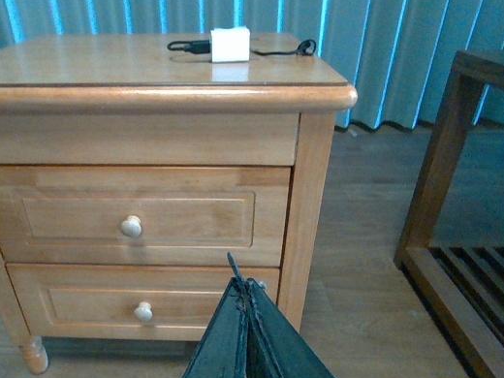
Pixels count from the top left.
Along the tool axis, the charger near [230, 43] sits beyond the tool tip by 43 cm.
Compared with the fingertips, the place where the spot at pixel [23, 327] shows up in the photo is lower.
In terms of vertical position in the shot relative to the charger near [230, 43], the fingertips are further down.
